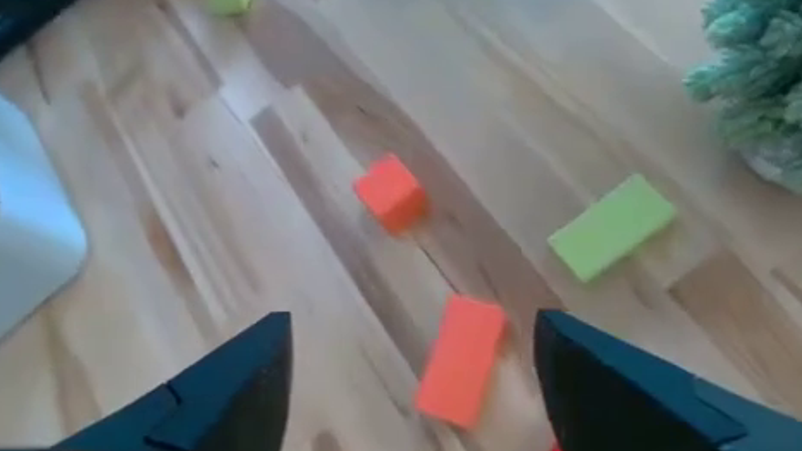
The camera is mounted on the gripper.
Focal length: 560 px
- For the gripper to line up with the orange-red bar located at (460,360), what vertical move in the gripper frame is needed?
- down 9.8 centimetres
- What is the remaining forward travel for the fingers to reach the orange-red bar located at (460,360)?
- around 14.1 centimetres
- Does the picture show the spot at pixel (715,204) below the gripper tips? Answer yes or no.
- no
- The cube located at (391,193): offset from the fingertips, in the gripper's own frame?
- right 0.2 centimetres, down 3.2 centimetres, forward 20.7 centimetres
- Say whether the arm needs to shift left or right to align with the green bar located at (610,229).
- right
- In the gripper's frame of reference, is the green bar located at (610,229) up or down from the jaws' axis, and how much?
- down 4.3 centimetres
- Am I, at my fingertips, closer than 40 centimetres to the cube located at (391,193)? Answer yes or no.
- yes
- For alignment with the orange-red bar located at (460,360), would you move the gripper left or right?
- right
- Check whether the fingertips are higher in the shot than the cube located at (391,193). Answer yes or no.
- no
